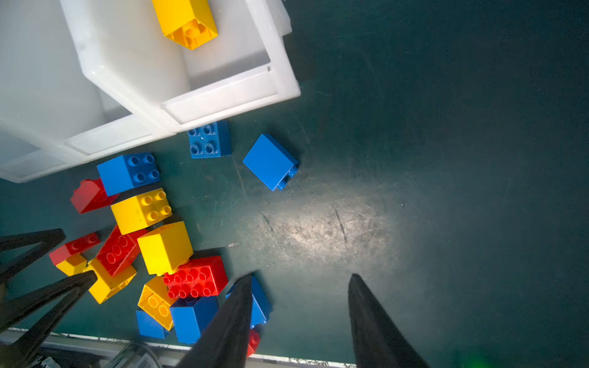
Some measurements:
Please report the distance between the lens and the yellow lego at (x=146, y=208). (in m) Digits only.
0.21

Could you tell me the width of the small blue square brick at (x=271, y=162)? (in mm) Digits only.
41

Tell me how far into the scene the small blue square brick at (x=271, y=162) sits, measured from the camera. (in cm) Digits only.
18

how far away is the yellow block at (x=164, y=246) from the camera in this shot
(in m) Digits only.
0.21

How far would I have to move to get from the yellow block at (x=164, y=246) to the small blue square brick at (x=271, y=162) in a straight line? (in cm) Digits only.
14

